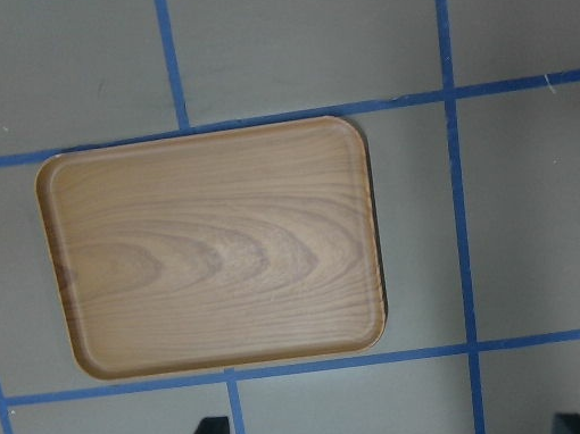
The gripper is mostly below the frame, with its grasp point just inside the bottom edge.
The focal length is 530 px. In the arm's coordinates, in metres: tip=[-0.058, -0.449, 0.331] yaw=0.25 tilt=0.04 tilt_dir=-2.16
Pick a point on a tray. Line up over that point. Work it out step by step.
Tray: at (210, 249)
Going straight down, the gripper lands at: (372, 250)
Offset right in the picture ≈ -0.154 m
Offset up in the picture ≈ 0.003 m
Picture right, in the arm's axes = (cos(yaw), sin(yaw)) = (cos(0.25), sin(0.25)) = (0.969, 0.247)
Picture up, in the arm's axes = (-sin(yaw), cos(yaw)) = (-0.247, 0.969)
Move = offset right · picture right + offset up · picture up = -0.154 · (0.969, 0.247) + 0.003 · (-0.247, 0.969) = (-0.150, -0.035) m
Goal = tip + move = (-0.058, -0.449) + (-0.150, -0.035) = (-0.208, -0.484) m
Distance to move = √((-0.150)² + (-0.035)²) = 0.154 m
Already lined up (within 0.02 m)? 0.154 ≥ 0.02, so no
